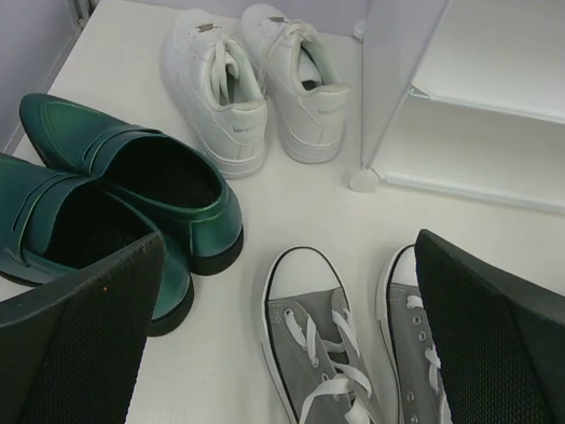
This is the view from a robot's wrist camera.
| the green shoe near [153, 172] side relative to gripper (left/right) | left |
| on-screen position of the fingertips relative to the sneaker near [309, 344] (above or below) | above |
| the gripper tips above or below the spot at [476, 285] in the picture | above |
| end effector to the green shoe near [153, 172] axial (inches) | 9 |
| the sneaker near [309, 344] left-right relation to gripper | right |
